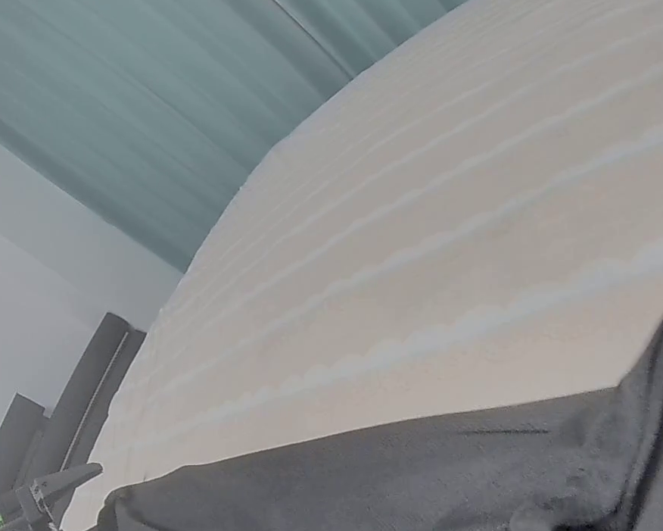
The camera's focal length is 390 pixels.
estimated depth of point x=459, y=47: 569 millimetres
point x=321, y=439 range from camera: 191 millimetres
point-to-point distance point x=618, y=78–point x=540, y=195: 122 millimetres
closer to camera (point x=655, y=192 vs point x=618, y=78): point x=655, y=192
